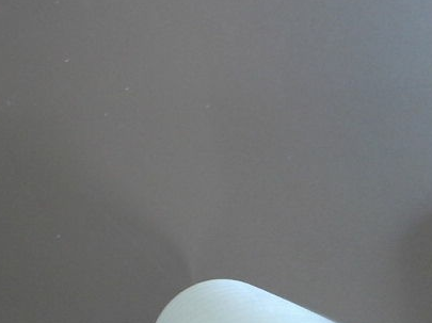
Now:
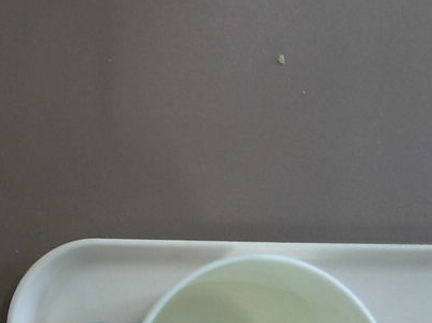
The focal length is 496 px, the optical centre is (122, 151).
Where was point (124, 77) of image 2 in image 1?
out of view
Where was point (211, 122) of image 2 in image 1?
out of view
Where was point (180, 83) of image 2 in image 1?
out of view
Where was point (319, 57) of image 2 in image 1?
out of view
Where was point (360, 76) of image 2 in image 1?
out of view
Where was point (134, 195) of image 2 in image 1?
out of view
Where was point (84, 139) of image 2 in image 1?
out of view
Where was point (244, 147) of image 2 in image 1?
out of view
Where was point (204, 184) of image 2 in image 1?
out of view
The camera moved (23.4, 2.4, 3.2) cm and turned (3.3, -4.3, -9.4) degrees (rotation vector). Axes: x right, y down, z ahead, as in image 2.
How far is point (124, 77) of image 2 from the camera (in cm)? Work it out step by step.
In image 1: out of view, so can't triangulate
Depth ≈ 23.4 cm
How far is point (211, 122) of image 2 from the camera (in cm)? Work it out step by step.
In image 1: out of view, so can't triangulate
Depth ≈ 23.6 cm
